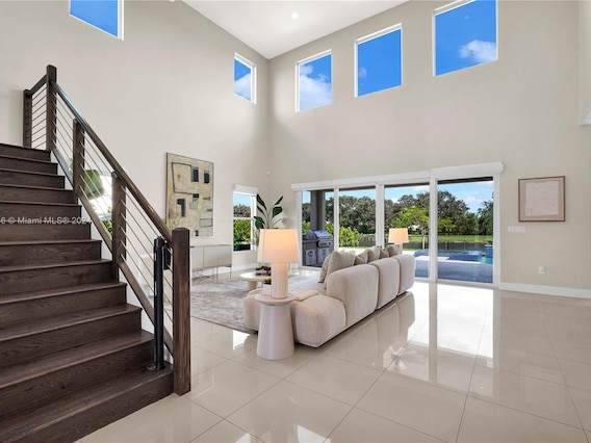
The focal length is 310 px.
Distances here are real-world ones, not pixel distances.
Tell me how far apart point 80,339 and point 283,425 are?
4.96 ft

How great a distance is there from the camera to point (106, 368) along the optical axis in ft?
6.69

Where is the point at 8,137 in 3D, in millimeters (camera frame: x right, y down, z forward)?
(-3997, -1166, 4254)

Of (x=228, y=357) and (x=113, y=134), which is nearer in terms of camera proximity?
(x=228, y=357)

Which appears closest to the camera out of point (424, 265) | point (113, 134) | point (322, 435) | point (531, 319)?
point (322, 435)

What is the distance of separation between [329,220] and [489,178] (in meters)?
3.56

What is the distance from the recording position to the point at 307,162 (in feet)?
26.5

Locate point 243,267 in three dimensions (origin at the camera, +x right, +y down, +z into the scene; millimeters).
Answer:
(-1339, 1203, 7997)

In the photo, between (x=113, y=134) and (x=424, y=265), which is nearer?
(x=113, y=134)

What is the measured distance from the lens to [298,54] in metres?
8.36

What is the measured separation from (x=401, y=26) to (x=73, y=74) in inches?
253

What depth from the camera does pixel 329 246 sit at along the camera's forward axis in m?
8.03

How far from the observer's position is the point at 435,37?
643 cm

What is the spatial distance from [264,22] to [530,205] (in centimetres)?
672

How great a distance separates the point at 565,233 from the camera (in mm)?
5231

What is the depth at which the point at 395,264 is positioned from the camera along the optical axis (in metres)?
4.48

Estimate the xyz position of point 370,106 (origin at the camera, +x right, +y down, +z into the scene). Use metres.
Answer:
(1.73, -2.64, 7.13)

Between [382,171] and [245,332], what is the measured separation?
4.92 meters

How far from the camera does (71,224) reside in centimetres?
290

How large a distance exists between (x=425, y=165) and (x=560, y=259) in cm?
277

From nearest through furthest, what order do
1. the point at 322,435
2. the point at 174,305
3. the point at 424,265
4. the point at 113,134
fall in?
the point at 322,435
the point at 174,305
the point at 113,134
the point at 424,265

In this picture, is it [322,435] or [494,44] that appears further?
[494,44]

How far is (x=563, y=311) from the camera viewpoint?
4258mm
